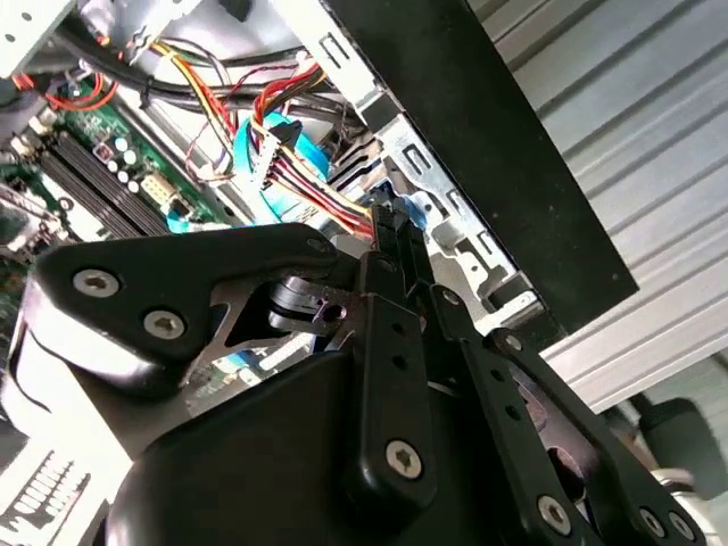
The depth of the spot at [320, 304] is 111 millimeters.
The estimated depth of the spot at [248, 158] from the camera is 175 millimeters.
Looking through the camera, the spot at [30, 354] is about 72 millimeters away.
